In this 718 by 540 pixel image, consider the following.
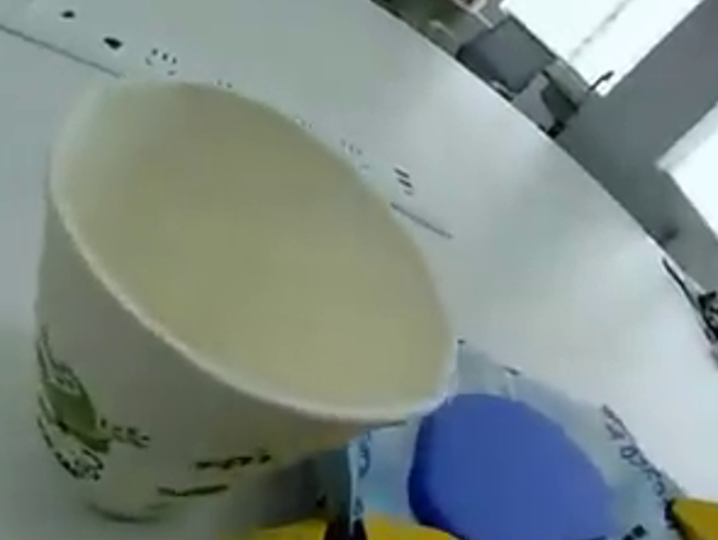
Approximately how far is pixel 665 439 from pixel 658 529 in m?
0.239

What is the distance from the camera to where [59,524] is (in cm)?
9.2

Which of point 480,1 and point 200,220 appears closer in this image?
point 200,220

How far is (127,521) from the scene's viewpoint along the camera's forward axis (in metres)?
0.104

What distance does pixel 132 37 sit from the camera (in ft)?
0.805

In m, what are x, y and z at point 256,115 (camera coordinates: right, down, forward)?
(-0.020, -0.031, 0.098)

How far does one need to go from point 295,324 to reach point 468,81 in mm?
784

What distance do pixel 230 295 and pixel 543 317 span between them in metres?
0.290

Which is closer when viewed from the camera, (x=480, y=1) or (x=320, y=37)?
(x=320, y=37)

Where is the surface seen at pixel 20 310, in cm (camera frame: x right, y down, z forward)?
(-9.3, 1.0, 11.9)

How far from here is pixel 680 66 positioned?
232.2 centimetres

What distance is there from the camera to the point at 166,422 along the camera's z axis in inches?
2.49

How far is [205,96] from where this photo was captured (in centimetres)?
9.1

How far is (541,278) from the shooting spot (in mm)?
396

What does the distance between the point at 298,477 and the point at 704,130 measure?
2825 millimetres

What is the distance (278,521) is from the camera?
0.428 ft

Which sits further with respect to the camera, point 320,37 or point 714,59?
point 714,59

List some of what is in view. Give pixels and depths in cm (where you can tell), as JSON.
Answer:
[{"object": "white paper cup", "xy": [222, 312], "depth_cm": 11.2}, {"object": "clear printed packet", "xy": [638, 514]}]
